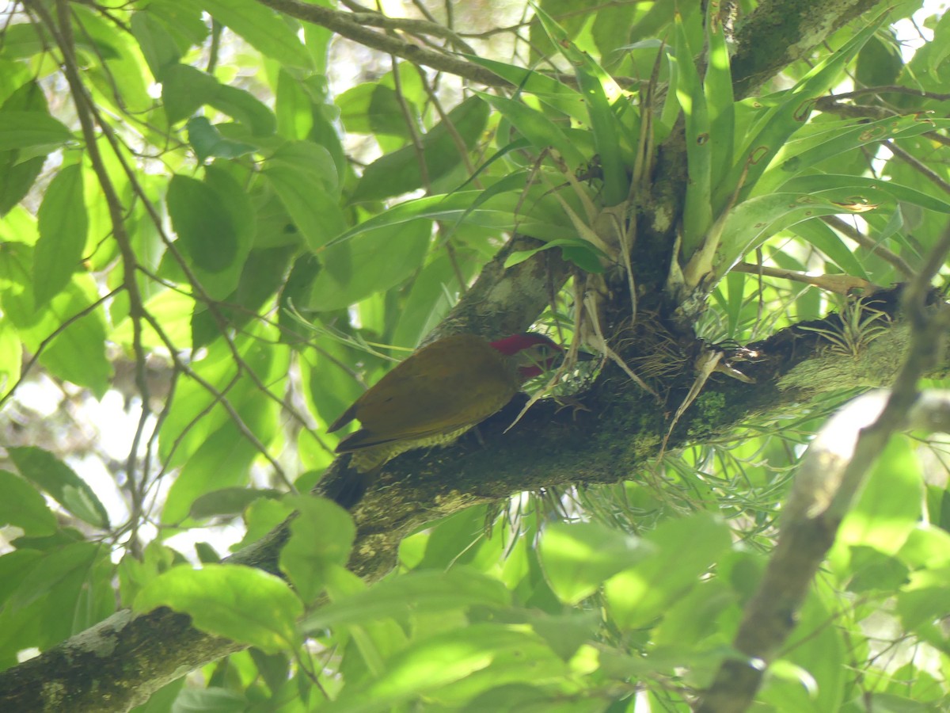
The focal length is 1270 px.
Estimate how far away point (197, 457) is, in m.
1.168
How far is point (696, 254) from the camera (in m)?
0.868
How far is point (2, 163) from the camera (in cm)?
108.2
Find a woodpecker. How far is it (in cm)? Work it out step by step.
Location: (438, 398)
Edge pixels: (337, 451), (542, 336)
Size in the image = √((542 − 337)² + (451 − 336)²) = 235 px
Real size ≈ 16.6 cm
Distance from the camera = focal length × real size / size in the image = 1270 × 16.6 / 235 = 89.7 cm
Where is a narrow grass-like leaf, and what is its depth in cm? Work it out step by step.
Location: (694, 148)
Edge pixels: (678, 15), (690, 255)
Size in the image = √((690 − 678)² + (255 − 15)²) = 240 px
Real size ≈ 16.0 cm
Distance from the camera = focal length × real size / size in the image = 1270 × 16.0 / 240 = 84.7 cm
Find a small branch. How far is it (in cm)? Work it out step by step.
Location: (870, 244)
Edge pixels: (825, 215), (913, 274)
Size in the image = √((913 − 825)² + (274 − 215)²) = 106 px
Real size ≈ 8.4 cm
Distance from the camera = focal length × real size / size in the image = 1270 × 8.4 / 106 = 100.6 cm
